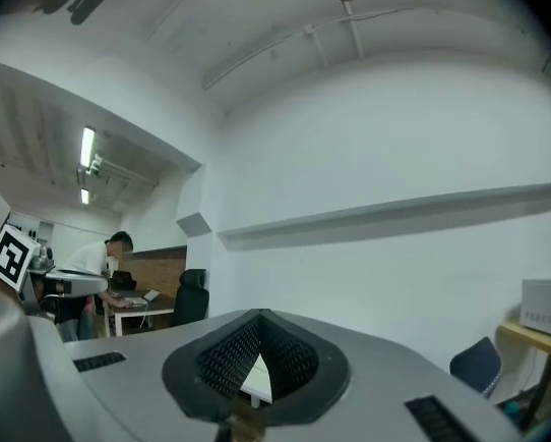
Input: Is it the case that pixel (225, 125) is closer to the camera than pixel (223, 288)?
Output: no
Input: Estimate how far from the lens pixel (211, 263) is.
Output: The estimated depth of pixel (211, 263) from the camera is 1.138 m.
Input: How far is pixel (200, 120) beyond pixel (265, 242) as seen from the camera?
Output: The front-to-back separation from pixel (265, 242) back to pixel (200, 120) is 0.224 m.
